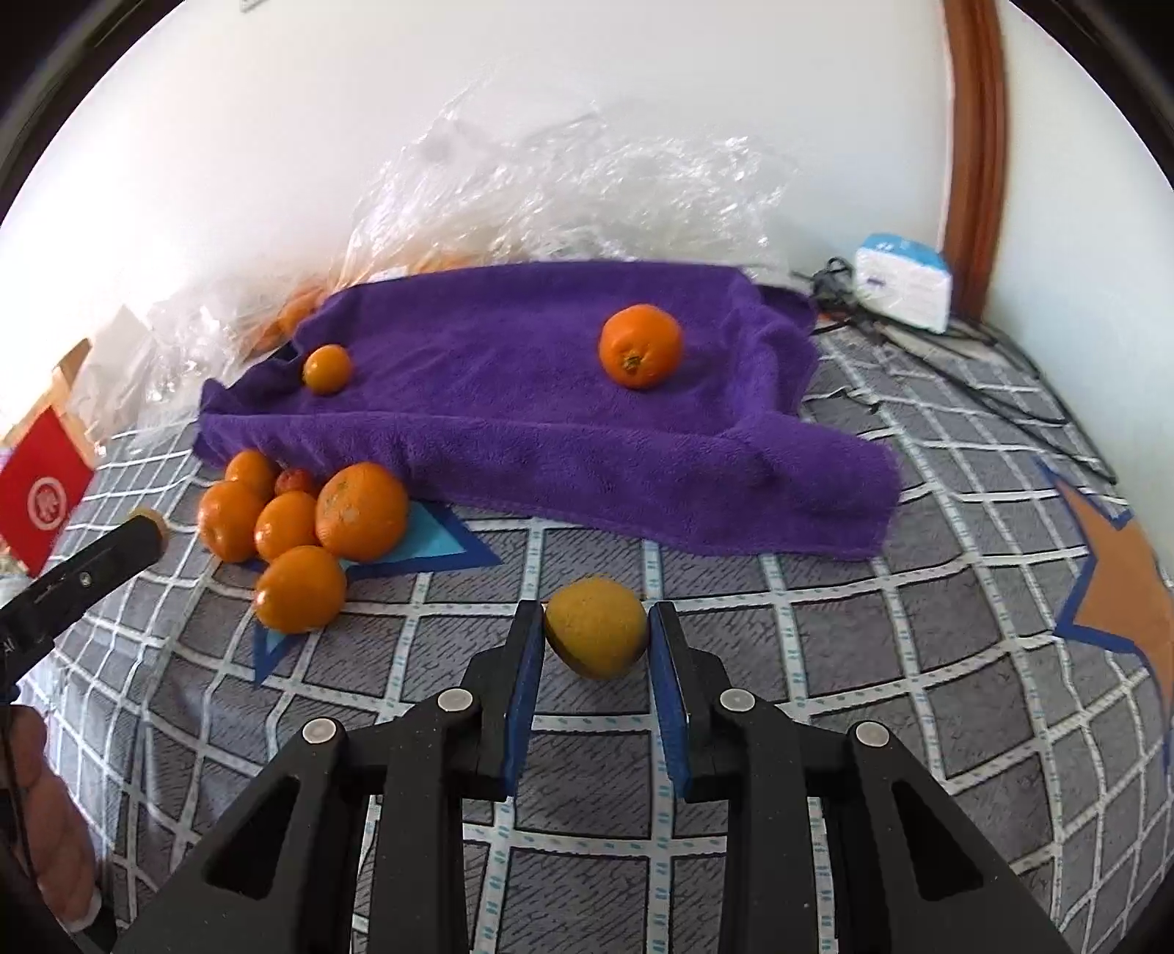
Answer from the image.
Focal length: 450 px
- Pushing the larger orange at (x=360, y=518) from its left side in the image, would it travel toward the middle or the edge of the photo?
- The middle
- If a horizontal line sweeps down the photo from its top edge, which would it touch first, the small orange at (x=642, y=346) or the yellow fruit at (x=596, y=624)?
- The small orange
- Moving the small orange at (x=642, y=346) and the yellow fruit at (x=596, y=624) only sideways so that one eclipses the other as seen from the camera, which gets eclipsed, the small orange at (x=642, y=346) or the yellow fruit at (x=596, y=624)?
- The small orange
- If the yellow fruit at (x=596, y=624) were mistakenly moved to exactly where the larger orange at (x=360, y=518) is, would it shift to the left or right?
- Left
